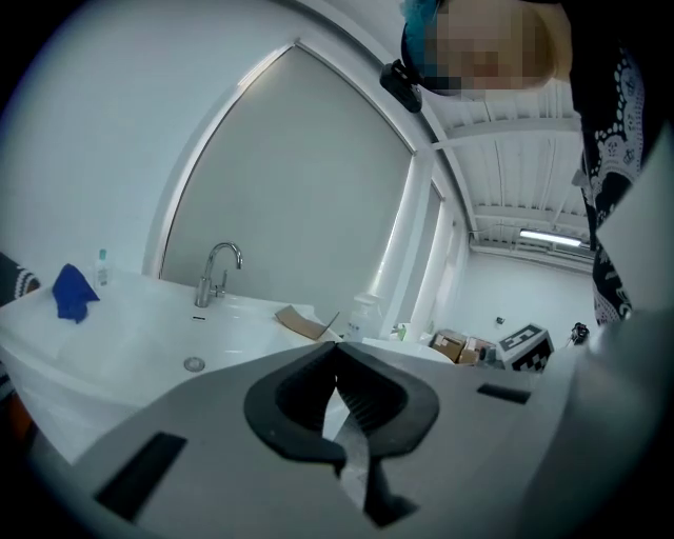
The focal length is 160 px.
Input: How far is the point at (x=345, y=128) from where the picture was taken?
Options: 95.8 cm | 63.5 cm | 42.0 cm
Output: 95.8 cm
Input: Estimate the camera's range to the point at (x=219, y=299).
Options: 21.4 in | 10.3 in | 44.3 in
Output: 21.4 in
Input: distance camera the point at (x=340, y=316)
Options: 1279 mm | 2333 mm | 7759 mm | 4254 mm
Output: 1279 mm
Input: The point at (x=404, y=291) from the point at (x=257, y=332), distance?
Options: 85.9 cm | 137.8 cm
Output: 137.8 cm
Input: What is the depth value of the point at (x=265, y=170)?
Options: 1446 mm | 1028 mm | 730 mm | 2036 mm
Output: 730 mm
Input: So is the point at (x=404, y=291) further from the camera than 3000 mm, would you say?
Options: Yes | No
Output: No
